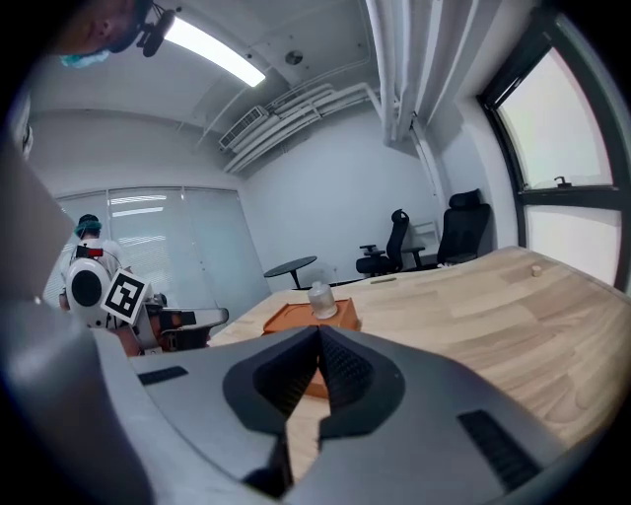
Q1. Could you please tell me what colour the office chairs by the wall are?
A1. Black

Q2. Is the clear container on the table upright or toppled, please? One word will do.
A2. Upright

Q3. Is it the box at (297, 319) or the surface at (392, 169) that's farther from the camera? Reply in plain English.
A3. It's the surface at (392, 169).

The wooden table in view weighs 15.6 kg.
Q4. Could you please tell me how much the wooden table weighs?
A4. The wooden table weighs 15.6 kg.

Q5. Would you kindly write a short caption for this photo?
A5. A robot gripper reaches over a wooden table towards a clear container in a bright room.

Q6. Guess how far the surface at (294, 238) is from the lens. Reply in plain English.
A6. I'd estimate 2.55 meters.

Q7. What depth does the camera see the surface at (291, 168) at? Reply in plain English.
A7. That's 2.33 meters.

